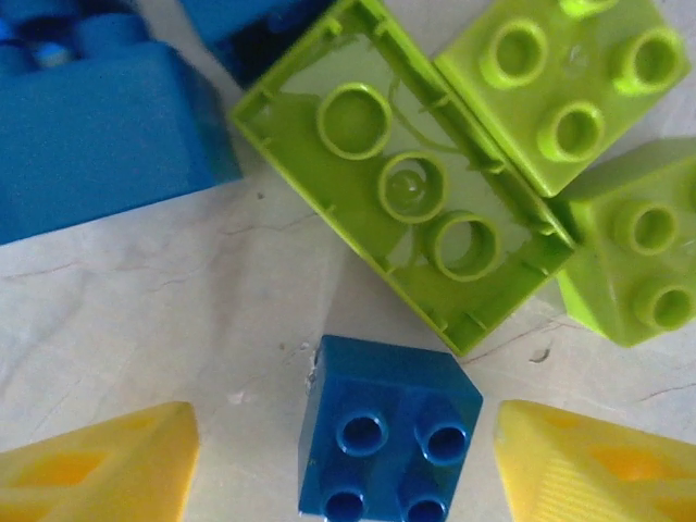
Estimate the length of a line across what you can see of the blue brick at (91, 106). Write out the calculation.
True span ~ 2.5 cm
Endpoints: (70, 28), (121, 211)
Span in the image = sqrt((121 - 70)**2 + (211 - 28)**2) = 190 px
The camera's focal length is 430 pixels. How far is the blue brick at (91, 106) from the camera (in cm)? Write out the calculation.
Depth = focal length * true span / span in the image = 430 * 2.5 / 190 = 5.7 cm
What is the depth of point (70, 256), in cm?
8.7
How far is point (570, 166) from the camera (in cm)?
7.2
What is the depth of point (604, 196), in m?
0.075
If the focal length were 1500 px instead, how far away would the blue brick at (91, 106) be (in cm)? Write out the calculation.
Depth = focal length * true span / span in the image = 1500 * 2.5 / 190 = 19.7 cm
